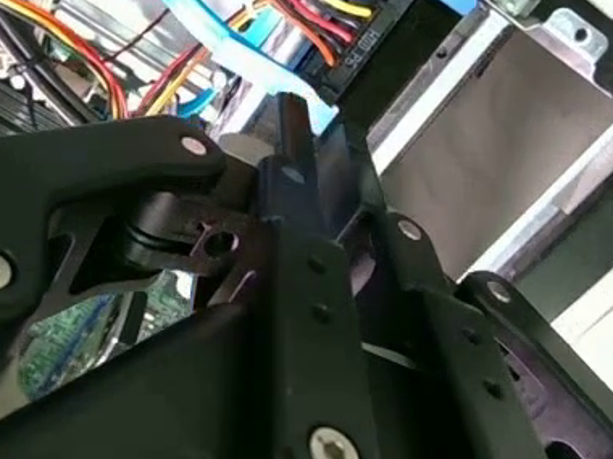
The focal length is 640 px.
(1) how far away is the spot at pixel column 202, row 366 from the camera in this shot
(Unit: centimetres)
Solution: 7.8cm
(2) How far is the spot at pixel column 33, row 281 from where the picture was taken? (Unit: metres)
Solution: 0.070m
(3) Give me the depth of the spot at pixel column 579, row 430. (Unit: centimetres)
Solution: 10.3cm
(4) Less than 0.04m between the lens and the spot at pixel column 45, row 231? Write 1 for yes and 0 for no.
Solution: 0
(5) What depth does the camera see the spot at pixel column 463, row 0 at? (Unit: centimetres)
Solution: 15.1cm
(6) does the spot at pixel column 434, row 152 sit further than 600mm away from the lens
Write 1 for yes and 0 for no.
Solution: 0
